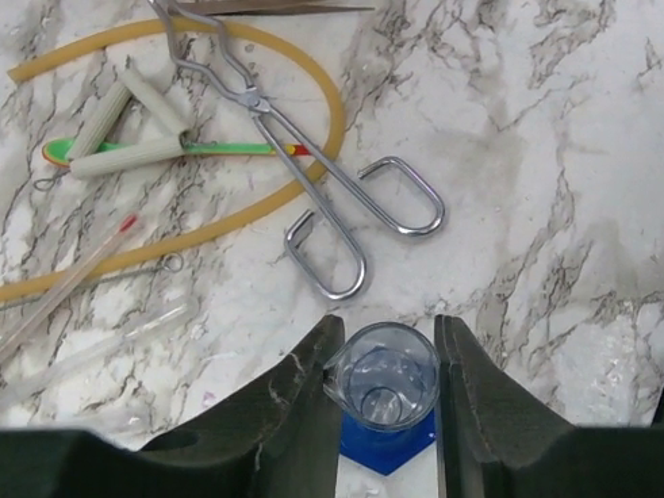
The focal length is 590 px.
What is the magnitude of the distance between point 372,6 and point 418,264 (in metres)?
0.160

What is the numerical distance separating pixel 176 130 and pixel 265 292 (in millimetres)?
97

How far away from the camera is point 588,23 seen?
0.315 meters

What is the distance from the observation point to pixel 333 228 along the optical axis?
0.999 feet

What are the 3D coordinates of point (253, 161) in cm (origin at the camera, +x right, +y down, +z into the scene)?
(-4.1, -4.7, 32.4)

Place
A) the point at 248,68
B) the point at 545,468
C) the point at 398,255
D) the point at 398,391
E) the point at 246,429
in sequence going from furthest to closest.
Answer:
the point at 248,68 → the point at 398,255 → the point at 398,391 → the point at 246,429 → the point at 545,468

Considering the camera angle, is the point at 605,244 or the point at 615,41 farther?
the point at 615,41

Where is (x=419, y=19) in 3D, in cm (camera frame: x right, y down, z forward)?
(5.1, -13.2, 33.5)

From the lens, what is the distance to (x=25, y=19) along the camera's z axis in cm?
38.2

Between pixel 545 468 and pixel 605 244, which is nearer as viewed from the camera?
pixel 545 468

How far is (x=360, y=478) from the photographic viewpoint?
0.264 meters

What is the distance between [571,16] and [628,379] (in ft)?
0.670

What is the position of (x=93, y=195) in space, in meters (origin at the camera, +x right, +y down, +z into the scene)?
(-0.125, -0.028, 0.335)

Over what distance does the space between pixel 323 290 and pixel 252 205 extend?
0.206 feet

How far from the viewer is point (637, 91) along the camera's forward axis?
29.7 cm

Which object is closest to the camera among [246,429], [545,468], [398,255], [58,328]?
[545,468]

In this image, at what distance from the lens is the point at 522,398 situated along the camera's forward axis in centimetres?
8.9

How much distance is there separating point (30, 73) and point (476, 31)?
0.841 feet

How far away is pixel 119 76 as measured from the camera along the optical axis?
341 mm

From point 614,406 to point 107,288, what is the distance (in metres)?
0.255

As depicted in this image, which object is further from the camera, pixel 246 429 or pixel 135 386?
pixel 135 386

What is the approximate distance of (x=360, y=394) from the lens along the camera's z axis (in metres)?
0.119

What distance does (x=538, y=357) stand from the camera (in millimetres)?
265
